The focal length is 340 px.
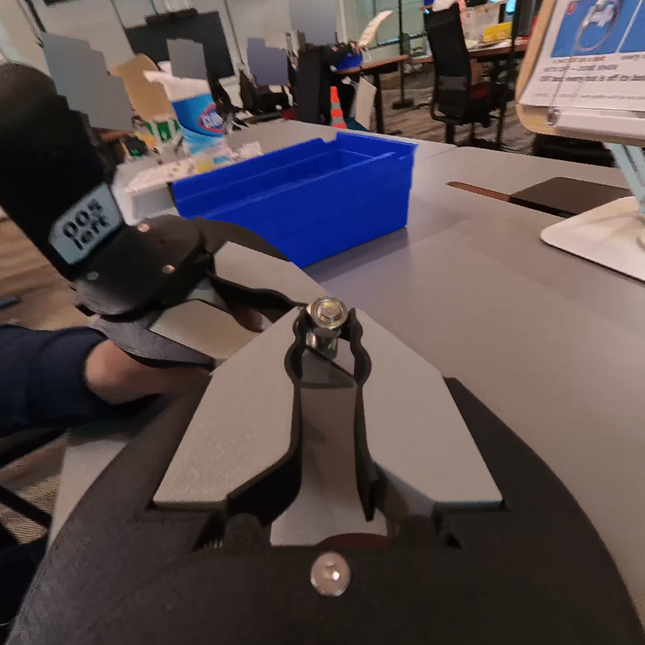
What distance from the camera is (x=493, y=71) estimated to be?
7.733 ft

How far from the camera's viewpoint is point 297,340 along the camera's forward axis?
111mm

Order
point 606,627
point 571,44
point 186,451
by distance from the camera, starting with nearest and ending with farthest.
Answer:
point 606,627 → point 186,451 → point 571,44

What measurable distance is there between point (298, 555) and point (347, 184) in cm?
40.3

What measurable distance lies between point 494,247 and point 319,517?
354 millimetres

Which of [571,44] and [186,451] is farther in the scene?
[571,44]

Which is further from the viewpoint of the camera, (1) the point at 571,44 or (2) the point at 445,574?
(1) the point at 571,44

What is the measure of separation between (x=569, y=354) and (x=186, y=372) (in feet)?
0.954

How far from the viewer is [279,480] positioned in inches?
2.67

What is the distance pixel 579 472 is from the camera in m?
0.186

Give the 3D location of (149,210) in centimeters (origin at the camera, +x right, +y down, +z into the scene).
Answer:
(-41.4, -26.4, 82.8)

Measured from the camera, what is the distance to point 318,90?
6.661 ft

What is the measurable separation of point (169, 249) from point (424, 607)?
0.636 feet

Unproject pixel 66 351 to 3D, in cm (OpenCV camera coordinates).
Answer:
(-21.1, 2.5, 28.0)

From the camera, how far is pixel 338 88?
4061 millimetres

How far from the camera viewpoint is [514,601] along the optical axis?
0.144ft

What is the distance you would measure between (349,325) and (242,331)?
5.8 cm

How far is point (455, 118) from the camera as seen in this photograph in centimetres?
258.1

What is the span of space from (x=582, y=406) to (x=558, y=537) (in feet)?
0.692

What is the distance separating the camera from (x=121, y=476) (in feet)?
0.218

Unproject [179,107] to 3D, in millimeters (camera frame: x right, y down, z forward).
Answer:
(-280, -418, 694)

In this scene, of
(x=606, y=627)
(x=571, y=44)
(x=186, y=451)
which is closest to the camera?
(x=606, y=627)
